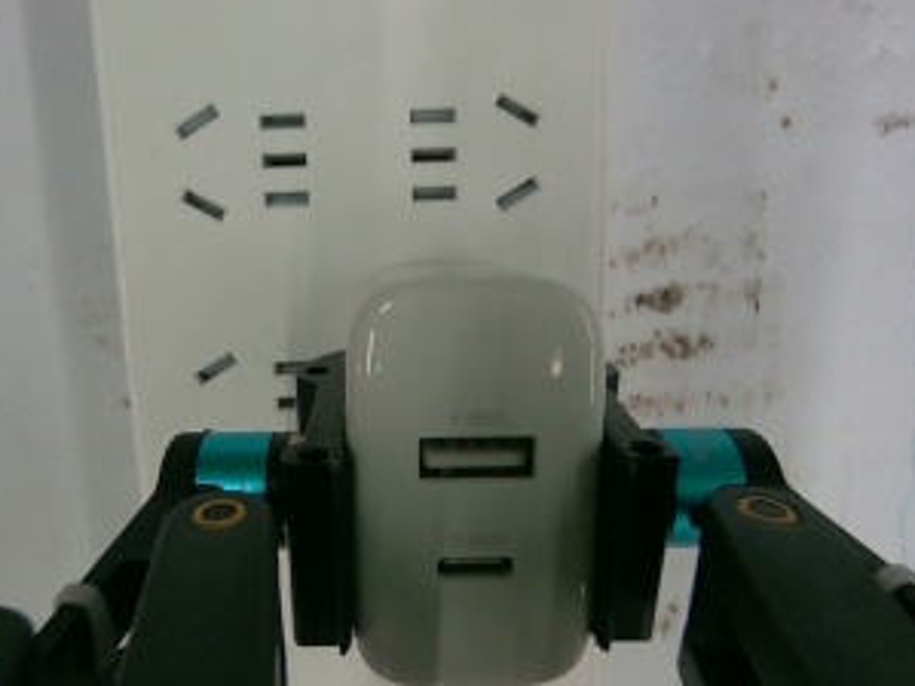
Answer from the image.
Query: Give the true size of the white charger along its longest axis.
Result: The estimated length of the white charger is 5.4 cm.
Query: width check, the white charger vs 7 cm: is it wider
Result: No.
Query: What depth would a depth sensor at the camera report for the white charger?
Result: The white charger appears at a camera distance of 8.1 cm.
